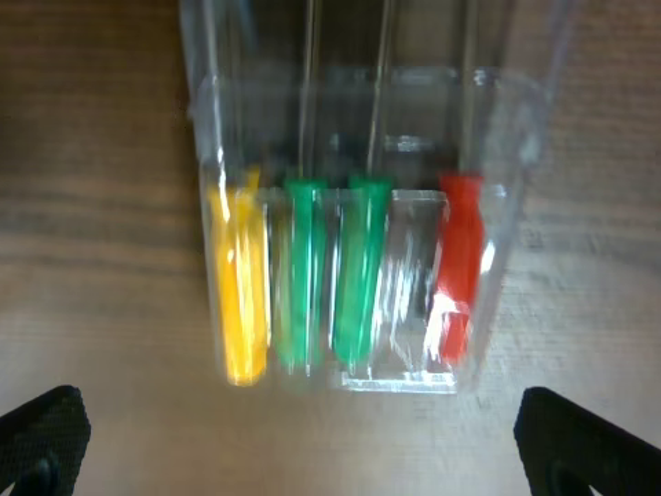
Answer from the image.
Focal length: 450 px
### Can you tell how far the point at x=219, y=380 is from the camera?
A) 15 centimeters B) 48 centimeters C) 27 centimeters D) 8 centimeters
A) 15 centimeters

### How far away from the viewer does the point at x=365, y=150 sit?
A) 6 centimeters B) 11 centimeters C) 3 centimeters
B) 11 centimeters

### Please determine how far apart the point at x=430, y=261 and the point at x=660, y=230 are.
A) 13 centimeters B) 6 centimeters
B) 6 centimeters

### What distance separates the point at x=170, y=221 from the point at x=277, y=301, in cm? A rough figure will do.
4 centimeters

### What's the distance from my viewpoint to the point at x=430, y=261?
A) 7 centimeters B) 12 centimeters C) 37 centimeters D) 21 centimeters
B) 12 centimeters

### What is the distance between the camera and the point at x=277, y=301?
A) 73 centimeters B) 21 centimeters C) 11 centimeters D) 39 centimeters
C) 11 centimeters

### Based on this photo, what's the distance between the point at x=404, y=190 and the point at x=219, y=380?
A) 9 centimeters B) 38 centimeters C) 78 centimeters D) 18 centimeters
A) 9 centimeters

